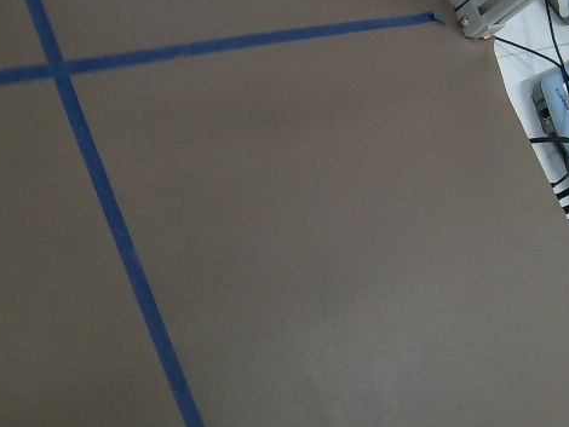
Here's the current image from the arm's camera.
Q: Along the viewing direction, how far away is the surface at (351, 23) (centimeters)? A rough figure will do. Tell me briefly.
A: 50 cm from the camera.
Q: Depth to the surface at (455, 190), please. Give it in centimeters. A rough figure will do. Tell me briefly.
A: The surface at (455, 190) sits about 47 cm away.
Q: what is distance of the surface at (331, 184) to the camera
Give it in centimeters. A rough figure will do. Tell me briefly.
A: 43 cm.
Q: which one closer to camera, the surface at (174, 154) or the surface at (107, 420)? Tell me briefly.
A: the surface at (107, 420)
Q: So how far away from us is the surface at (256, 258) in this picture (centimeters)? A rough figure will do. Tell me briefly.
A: I'd estimate 38 cm.
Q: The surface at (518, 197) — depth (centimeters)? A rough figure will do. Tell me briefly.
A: It's roughly 49 cm from the lens.
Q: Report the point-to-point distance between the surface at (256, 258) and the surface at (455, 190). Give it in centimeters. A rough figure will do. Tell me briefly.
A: I'd say 19 cm.
